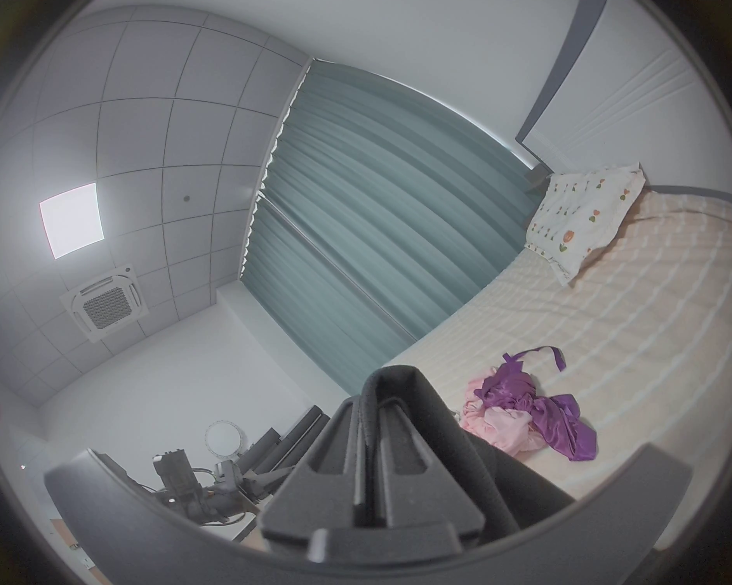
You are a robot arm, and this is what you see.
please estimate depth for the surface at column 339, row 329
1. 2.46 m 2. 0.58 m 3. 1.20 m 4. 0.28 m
1. 2.46 m
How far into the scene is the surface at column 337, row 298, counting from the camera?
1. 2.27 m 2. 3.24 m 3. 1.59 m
1. 2.27 m
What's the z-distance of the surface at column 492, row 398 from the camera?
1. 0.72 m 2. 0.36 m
2. 0.36 m
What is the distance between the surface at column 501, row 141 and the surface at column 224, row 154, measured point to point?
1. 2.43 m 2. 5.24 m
1. 2.43 m
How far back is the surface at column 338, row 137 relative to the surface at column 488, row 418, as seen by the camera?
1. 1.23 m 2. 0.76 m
1. 1.23 m
